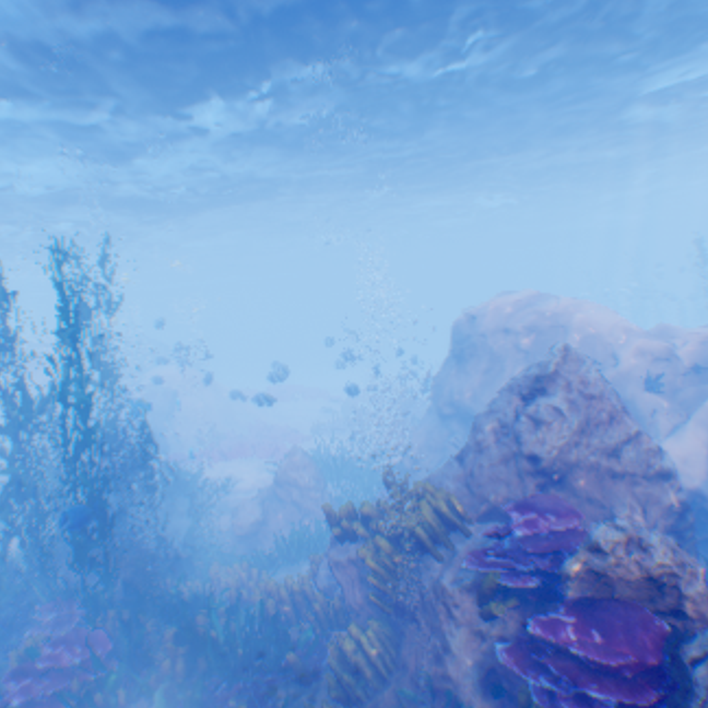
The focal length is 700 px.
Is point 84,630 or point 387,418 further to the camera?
point 387,418

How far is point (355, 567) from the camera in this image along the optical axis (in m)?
10.6

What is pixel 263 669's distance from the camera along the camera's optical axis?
10685 millimetres

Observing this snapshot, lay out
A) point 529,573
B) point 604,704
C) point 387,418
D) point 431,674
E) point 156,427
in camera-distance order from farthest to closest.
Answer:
point 387,418
point 156,427
point 431,674
point 529,573
point 604,704

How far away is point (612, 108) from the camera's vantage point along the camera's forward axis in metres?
28.1

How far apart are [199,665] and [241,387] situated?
59602mm

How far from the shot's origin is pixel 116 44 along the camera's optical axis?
16133 millimetres

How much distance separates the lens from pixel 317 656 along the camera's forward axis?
34.9ft

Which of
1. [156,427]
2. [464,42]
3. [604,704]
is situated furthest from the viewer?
[156,427]

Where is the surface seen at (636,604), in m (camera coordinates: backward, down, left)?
(-5.86, 2.00, -2.27)

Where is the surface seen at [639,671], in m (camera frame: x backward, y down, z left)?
(-5.46, 2.36, -2.12)

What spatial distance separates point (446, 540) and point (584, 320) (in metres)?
11.1

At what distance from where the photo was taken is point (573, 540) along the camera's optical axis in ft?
22.7

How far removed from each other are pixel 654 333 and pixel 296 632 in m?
11.8

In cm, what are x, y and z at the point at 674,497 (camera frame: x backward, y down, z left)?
(-967, 189, -427)

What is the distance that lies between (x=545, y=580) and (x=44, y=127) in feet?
68.2

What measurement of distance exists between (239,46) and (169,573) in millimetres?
12684

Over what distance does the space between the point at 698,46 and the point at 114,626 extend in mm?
22848

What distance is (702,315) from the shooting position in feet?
175

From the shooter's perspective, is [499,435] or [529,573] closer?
[529,573]

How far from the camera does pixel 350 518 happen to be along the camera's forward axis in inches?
425

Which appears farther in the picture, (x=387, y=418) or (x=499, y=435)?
(x=387, y=418)

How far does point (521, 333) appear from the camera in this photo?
18.9m
